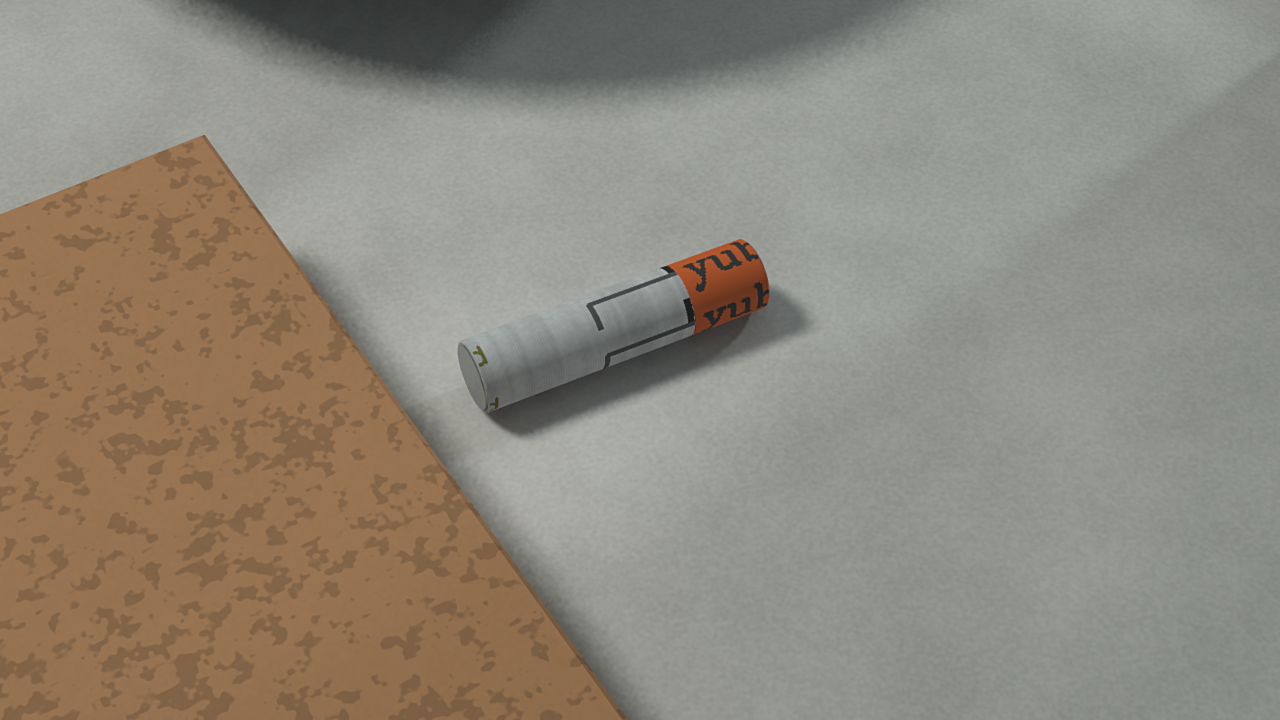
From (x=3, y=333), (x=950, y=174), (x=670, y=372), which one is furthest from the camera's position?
(x=950, y=174)

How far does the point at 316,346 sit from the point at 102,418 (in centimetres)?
2.8

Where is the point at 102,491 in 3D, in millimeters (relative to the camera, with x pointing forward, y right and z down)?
(225, -64, 16)

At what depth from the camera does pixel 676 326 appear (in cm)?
26.3

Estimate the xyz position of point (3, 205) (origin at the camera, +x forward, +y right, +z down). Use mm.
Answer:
(286, -96, -23)

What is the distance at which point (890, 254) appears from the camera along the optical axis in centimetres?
28.2

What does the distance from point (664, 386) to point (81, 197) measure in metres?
0.08

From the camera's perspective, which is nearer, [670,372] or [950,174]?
[670,372]

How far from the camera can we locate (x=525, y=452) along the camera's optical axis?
25.6 cm

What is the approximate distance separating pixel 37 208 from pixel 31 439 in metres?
0.04

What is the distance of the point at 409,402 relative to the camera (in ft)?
0.86

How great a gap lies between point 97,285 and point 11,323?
0.039 ft

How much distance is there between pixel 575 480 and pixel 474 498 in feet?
0.04

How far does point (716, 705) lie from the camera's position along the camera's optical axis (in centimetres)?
23.1

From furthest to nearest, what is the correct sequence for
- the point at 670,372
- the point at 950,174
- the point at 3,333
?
the point at 950,174 > the point at 670,372 > the point at 3,333

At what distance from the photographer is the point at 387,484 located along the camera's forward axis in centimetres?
22.6

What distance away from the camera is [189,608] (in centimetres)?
21.4

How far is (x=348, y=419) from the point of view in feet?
0.76

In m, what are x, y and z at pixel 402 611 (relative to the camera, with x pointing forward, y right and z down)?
(0.214, -0.027, 0.028)

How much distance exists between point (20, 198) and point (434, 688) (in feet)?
0.40

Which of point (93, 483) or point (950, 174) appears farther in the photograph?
point (950, 174)

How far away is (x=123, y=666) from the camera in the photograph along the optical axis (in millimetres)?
209
